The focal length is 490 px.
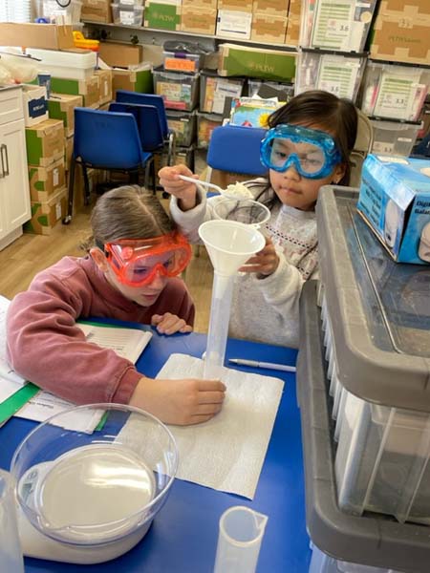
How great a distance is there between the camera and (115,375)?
80cm

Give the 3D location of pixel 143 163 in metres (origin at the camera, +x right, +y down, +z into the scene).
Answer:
(-0.54, -0.93, 3.70)

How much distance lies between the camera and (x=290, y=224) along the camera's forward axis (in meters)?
1.29

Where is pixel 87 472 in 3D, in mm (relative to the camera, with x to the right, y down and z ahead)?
(-170, 248, 650)

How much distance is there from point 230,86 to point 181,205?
152 inches

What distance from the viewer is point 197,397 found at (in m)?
0.78

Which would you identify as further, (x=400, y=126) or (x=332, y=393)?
(x=400, y=126)

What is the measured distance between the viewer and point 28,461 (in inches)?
25.7

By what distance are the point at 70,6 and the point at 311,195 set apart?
167 inches

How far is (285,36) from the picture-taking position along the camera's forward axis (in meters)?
4.48

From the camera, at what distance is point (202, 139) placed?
4871 millimetres

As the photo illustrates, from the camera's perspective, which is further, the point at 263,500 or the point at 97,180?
the point at 97,180

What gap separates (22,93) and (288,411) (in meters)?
2.99

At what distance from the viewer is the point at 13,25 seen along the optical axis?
368 cm

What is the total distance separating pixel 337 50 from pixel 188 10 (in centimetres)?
223

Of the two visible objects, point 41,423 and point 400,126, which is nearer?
point 41,423

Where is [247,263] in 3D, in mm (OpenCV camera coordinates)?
(61, -43, 897)

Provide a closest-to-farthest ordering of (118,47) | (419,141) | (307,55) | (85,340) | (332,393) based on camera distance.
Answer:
(332,393), (85,340), (307,55), (419,141), (118,47)

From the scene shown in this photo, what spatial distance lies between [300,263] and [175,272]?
0.37 m

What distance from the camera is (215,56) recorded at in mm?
4824

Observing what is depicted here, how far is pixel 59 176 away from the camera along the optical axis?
11.9 feet

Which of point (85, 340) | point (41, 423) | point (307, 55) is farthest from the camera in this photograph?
point (307, 55)

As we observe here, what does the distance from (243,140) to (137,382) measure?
191 centimetres
